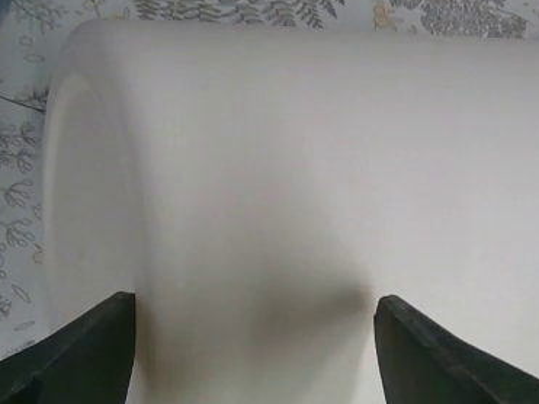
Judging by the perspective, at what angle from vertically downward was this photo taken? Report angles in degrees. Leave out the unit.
17
